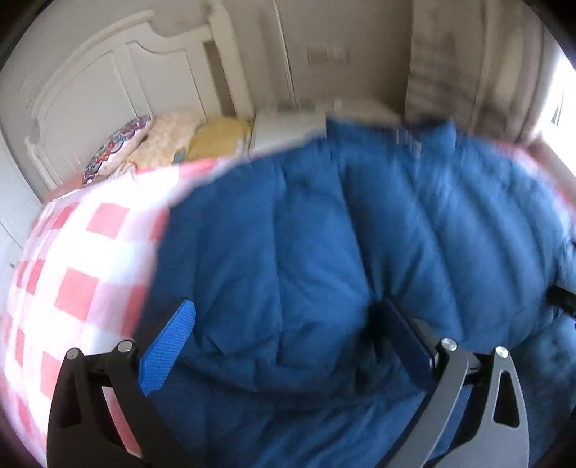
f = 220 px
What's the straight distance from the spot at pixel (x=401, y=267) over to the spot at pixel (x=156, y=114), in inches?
Close to 41.8 inches.

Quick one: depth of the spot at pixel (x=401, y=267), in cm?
The depth is 11.0 centimeters.

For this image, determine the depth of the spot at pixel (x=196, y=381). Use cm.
Close to 9.8 centimeters.

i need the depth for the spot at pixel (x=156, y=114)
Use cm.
It's roughly 75.0 centimeters from the lens.

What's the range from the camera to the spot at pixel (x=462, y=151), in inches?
About 8.2 inches.

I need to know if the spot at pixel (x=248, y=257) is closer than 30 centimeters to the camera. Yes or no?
yes

